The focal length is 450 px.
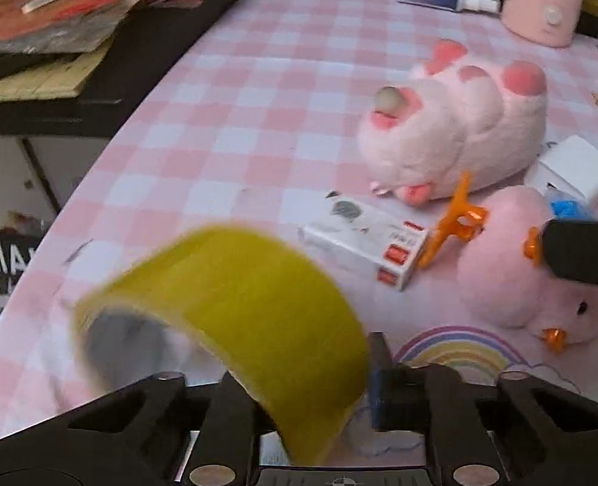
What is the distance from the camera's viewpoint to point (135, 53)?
0.334m

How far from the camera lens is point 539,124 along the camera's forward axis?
0.206 meters

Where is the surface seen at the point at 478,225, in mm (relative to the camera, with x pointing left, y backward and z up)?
(-74, -176, 7)

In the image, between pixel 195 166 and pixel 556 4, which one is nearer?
pixel 195 166

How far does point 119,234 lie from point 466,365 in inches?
7.33

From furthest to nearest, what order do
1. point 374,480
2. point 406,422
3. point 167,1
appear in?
point 167,1
point 406,422
point 374,480

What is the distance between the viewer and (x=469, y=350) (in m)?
0.184

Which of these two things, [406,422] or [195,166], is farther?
[195,166]

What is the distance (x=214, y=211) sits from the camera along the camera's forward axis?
0.241 meters

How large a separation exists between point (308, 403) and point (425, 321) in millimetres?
104

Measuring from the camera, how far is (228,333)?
102 millimetres

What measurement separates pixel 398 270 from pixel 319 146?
0.111m

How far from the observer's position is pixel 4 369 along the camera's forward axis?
0.179m

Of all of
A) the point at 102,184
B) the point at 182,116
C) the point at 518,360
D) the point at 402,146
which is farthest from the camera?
the point at 182,116

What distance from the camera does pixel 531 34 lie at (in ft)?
1.283

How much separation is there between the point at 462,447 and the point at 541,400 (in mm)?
26

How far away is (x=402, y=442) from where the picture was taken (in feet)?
0.524

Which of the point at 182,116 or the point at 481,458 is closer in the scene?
the point at 481,458

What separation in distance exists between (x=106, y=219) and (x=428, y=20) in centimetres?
36.8

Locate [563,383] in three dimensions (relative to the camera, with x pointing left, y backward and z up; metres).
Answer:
(-0.117, -0.170, -0.064)

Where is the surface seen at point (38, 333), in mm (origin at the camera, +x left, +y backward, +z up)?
(129, -193, -44)

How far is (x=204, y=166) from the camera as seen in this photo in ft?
0.871
